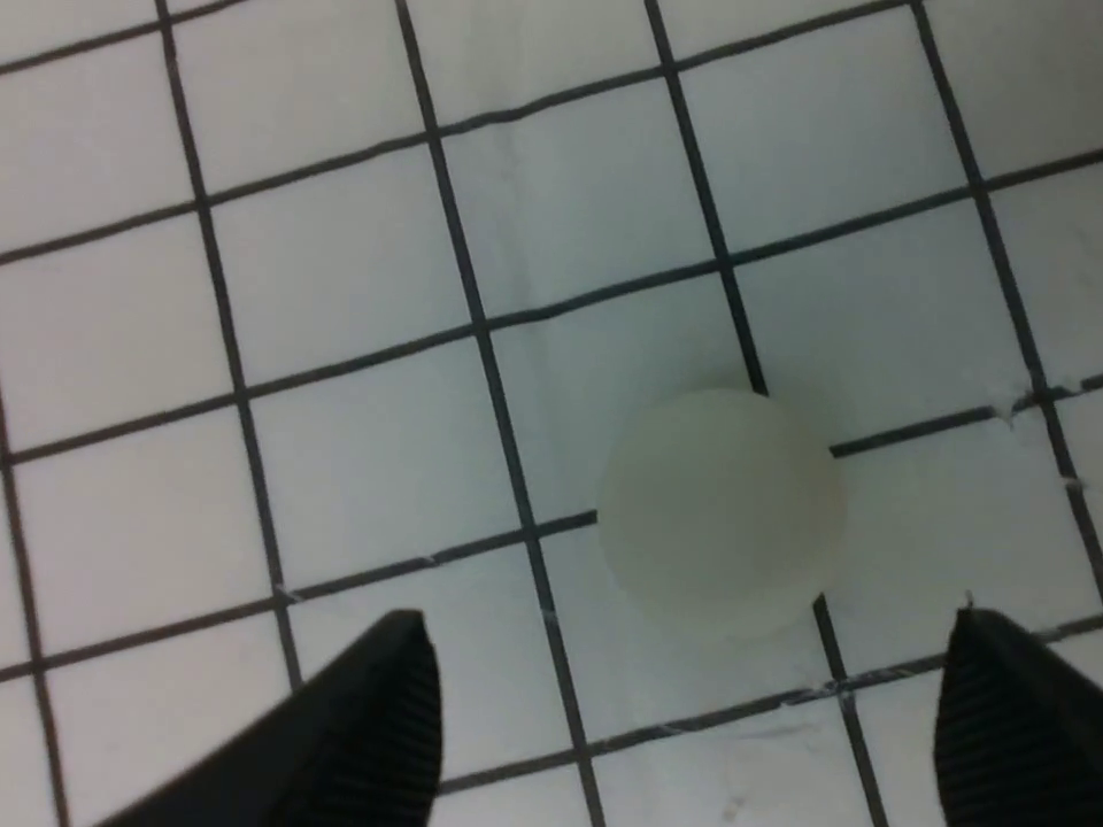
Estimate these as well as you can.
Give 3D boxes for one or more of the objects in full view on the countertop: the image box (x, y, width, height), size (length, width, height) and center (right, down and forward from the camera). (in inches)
- white round object: [599, 389, 247, 252]; [1.6, 1.6, 0.7]; [1.2, 0.7, 6.9] in

